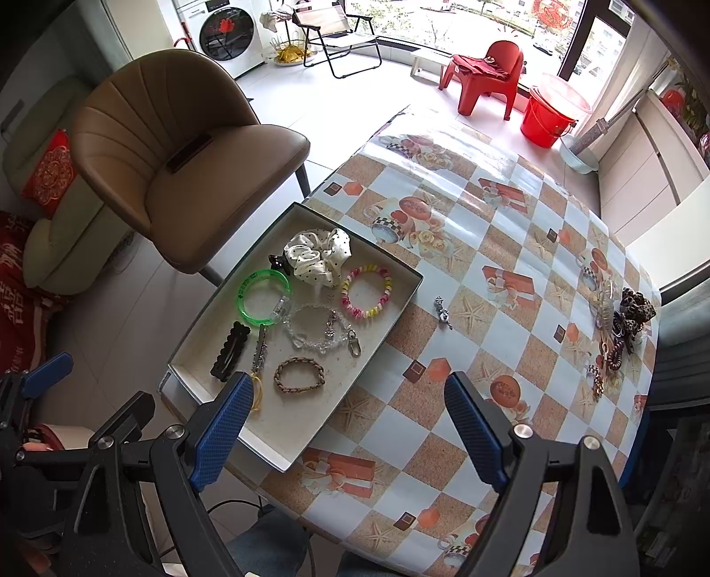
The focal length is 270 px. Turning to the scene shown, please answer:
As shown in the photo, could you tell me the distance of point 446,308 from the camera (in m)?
0.35

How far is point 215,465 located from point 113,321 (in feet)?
4.67

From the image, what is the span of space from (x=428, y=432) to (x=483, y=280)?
0.23 metres

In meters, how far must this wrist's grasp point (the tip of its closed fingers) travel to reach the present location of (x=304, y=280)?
0.23

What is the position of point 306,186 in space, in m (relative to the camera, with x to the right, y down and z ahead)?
(-0.134, -0.379, 0.824)

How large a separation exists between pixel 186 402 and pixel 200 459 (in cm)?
32.7

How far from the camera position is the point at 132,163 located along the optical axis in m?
0.55

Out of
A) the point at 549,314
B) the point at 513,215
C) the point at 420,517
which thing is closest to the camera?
the point at 420,517

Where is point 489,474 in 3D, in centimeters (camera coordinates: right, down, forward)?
(4.7, 5.7, 6.8)

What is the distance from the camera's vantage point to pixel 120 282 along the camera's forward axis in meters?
1.03

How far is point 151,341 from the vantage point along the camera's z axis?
94.5 centimetres

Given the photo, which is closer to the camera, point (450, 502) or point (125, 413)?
point (125, 413)

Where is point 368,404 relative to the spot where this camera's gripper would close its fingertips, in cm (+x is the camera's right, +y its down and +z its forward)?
(2.5, 8.9, 19.3)

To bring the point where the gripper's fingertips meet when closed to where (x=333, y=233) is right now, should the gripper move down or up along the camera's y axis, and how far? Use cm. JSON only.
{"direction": "up", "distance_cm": 12.7}

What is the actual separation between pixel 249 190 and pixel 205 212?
121 mm

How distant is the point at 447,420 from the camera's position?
0.31 metres

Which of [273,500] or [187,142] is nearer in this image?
[273,500]

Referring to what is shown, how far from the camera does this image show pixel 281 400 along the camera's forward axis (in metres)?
0.32

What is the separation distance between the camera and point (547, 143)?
1.16 metres

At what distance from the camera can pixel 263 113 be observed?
1.35 meters

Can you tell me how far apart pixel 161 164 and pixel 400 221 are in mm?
812

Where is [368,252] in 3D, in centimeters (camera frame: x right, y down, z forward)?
(2.7, -6.8, 36.6)

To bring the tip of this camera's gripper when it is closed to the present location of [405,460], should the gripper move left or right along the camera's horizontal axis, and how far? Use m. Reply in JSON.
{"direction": "right", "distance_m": 0.072}

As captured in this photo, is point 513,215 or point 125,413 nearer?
point 125,413

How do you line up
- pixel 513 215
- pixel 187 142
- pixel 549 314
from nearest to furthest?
pixel 549 314 < pixel 513 215 < pixel 187 142

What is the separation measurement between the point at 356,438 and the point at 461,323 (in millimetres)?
205

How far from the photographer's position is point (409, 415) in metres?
0.32
